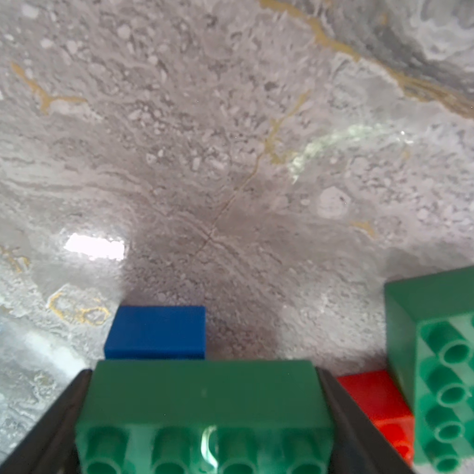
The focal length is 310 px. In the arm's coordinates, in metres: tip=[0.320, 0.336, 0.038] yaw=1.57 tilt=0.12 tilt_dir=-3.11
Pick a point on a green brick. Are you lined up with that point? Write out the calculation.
Green brick: at (203, 414)
Where the gripper would land: (202, 388)
Gap right in the image ~ 0.000 m
Gap up in the image ~ 0.009 m (measured in the arm's xy plane; from this camera angle, the point appears below the landing spot)
Image right, in the arm's axes = (cos(yaw), sin(yaw)) = (cos(1.57), sin(1.57)) = (0.001, 1.000)
Image up, in the arm's axes = (-sin(yaw), cos(yaw)) = (-1.000, 0.001)
Move = gap right * image right + gap up * image up = 0.000 * (0.001, 1.000) + 0.009 * (-1.000, 0.001) = (-0.009, 0.000) m
Goal = tip + move = (0.320, 0.336) + (-0.009, 0.000) = (0.311, 0.336) m
Length of the move = sqrt((-0.009)**2 + 0.000**2) = 0.009 m
Lined up (within 0.02 m)? 0.009 < 0.02, so yes
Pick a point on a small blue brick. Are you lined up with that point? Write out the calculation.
Small blue brick: at (154, 332)
Where the gripper would land: (202, 388)
Gap right in the image ~ -0.016 m
Gap up in the image ~ 0.010 m
Image right, in the arm's axes = (cos(yaw), sin(yaw)) = (cos(1.57), sin(1.57)) = (0.001, 1.000)
Image up, in the arm's axes = (-sin(yaw), cos(yaw)) = (-1.000, 0.001)
Move = gap right * image right + gap up * image up = -0.016 * (0.001, 1.000) + 0.010 * (-1.000, 0.001) = (-0.010, -0.016) m
Goal = tip + move = (0.320, 0.336) + (-0.010, -0.016) = (0.310, 0.320) m
Length of the move = sqrt((-0.010)**2 + (-0.016)**2) = 0.019 m
Lined up (within 0.02 m)? 0.019 < 0.02, so yes
